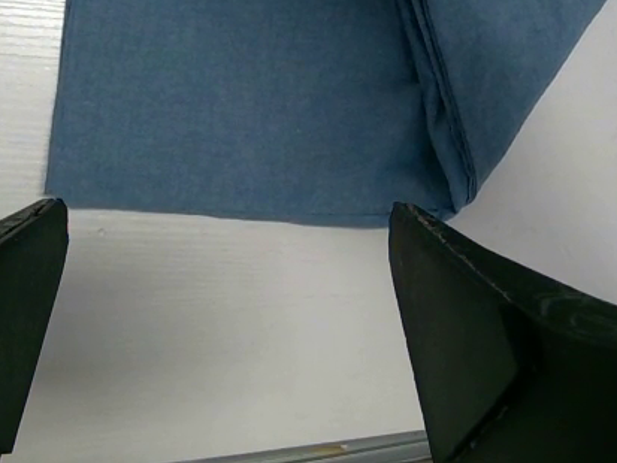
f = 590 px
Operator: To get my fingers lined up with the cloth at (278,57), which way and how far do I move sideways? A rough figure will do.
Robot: Right: 2cm.
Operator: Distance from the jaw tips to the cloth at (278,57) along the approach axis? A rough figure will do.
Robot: 16cm.
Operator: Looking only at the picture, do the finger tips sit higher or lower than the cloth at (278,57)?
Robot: Lower.
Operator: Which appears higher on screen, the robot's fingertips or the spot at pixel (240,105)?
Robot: The spot at pixel (240,105).
